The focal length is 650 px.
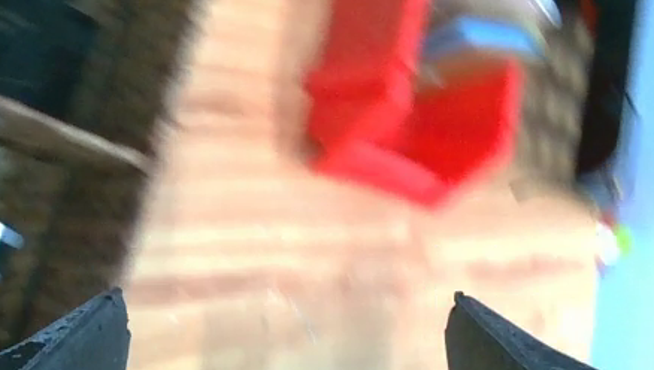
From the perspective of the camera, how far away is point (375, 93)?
1.150ft

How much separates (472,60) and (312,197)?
0.125 metres

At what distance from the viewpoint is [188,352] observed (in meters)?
0.345

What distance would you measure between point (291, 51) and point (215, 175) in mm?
91

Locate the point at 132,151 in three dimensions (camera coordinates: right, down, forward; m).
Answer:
(-0.072, -0.012, 0.235)

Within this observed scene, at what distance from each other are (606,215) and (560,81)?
18.2 cm

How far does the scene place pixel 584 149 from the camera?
0.514m

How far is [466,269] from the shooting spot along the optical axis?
0.535 meters

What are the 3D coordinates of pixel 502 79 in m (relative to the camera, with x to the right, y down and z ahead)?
(0.112, -0.067, 0.425)

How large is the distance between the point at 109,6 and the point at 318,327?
9.08 inches

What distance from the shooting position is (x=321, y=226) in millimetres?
413

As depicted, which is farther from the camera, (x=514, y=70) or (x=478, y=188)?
(x=478, y=188)

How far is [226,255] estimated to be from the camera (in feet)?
1.182

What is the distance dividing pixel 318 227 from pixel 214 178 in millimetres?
87

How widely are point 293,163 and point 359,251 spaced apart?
0.280 ft

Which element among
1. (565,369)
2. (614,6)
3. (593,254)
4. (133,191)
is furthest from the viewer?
(593,254)

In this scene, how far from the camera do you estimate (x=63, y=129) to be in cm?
21.5

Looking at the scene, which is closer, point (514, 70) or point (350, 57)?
point (350, 57)

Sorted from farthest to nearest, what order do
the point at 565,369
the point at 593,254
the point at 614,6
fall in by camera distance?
1. the point at 593,254
2. the point at 614,6
3. the point at 565,369

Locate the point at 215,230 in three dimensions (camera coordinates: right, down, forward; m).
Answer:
(-0.062, 0.025, 0.355)

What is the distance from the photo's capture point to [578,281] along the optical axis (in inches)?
27.02

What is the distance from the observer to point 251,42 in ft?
1.203
